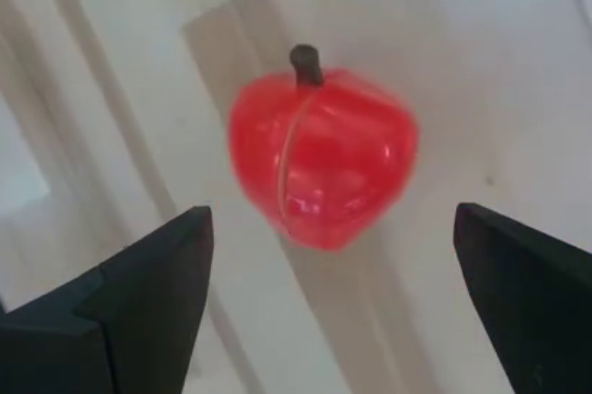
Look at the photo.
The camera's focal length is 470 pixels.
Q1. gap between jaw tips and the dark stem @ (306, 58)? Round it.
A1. The straight-line distance between the gripper tips and the dark stem @ (306, 58) is 5cm.

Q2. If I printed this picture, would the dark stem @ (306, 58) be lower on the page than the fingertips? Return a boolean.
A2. False.

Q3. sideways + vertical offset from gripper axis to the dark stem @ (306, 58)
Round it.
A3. To center the dark stem @ (306, 58) on the tool axis, the gripper moves 1cm to the left and 3cm up.

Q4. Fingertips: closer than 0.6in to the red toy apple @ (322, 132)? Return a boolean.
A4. false

